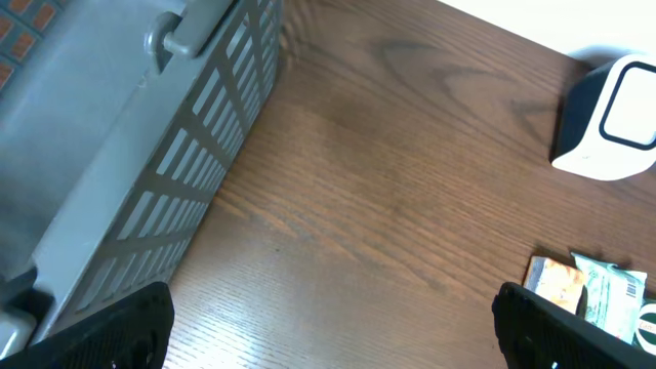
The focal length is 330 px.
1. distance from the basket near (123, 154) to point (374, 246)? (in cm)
29.5 cm.
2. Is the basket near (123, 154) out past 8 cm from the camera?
Yes.
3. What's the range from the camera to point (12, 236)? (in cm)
32.4 cm.
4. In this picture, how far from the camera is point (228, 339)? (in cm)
35.5 cm.
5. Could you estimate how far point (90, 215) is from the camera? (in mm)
129 mm.
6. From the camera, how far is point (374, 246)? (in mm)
384 mm.
